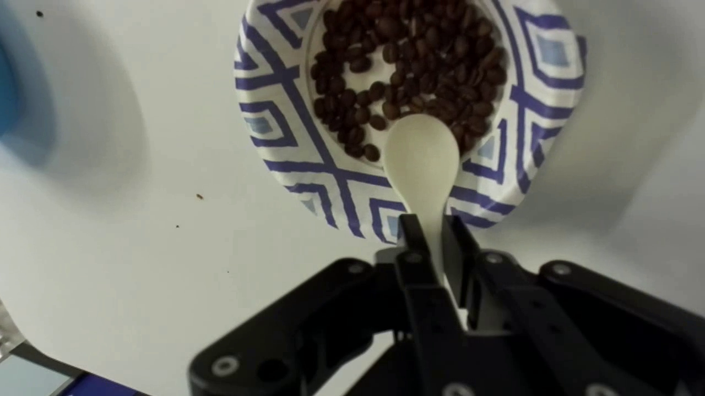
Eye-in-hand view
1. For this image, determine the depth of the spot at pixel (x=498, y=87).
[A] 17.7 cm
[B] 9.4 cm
[A]
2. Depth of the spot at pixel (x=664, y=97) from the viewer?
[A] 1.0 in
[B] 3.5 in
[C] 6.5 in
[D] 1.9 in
[C]
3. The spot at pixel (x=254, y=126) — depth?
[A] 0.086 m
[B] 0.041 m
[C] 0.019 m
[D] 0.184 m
[D]
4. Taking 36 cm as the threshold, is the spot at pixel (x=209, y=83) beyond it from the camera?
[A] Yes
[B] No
[B]
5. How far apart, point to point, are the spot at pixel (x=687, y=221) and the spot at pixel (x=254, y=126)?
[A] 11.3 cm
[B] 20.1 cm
[B]
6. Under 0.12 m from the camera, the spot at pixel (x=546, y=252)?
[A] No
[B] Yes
[A]
